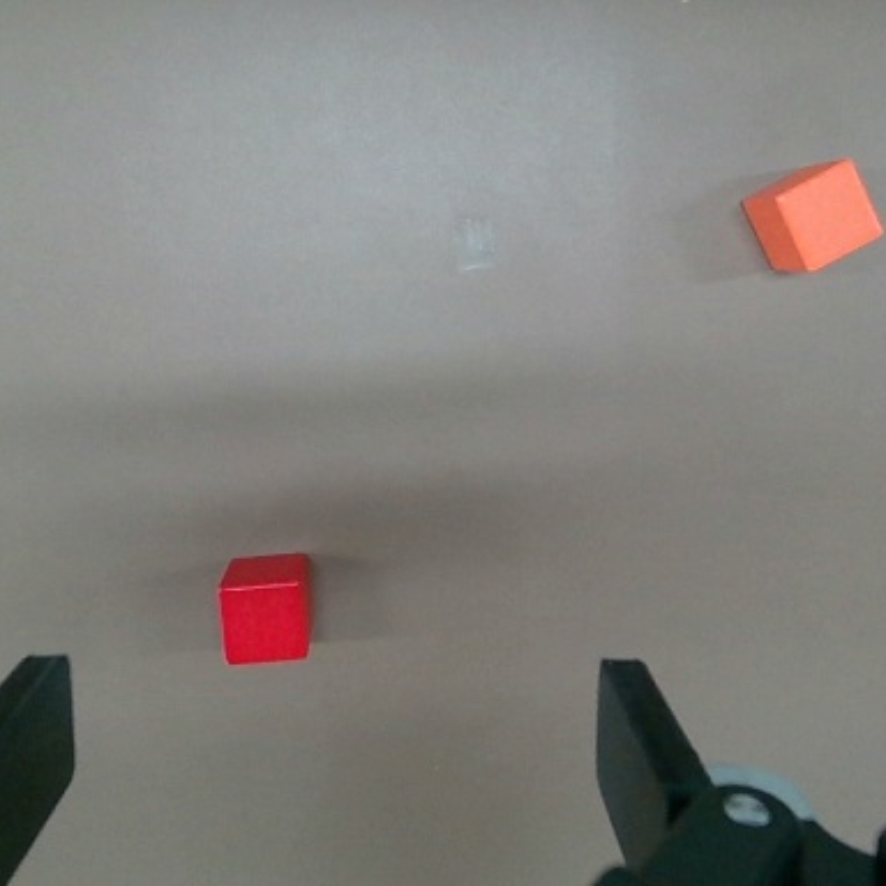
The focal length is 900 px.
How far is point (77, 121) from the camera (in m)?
0.54
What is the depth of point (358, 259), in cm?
55.3
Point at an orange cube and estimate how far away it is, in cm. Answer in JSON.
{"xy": [811, 218], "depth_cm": 51.0}
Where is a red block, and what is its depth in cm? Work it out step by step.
Location: (266, 587)
Opposite edges: (265, 557), (265, 661)
Size in pixels = 661 - 557 = 104 px
Physical size ~ 6.2 cm
Distance = focal length * physical size / size in pixels = 900 * 6.2 / 104 = 53.7 cm
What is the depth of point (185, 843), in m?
0.59
